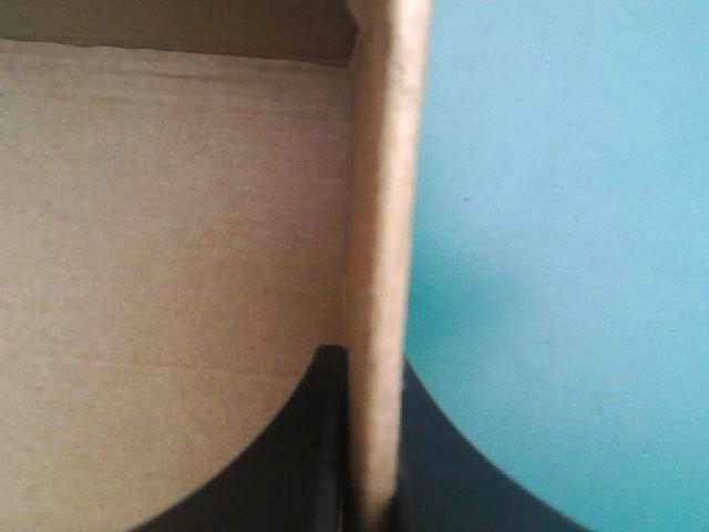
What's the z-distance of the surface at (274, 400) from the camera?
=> 164 mm
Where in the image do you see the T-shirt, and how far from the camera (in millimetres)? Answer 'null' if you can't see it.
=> null
